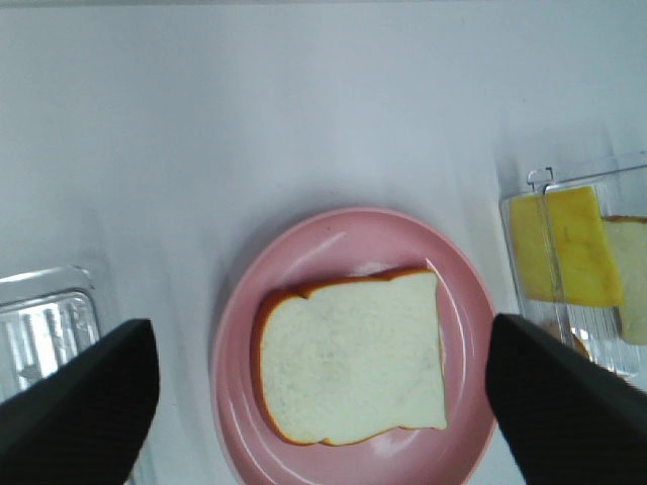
claw tip to the plate @ column 351, row 241 distance: 228 mm
the bread @ column 347, row 371 approach depth from the jaw tips: 165 mm
sideways and up-down gripper shift to the bread @ column 347, row 371: right by 19 mm / down by 133 mm
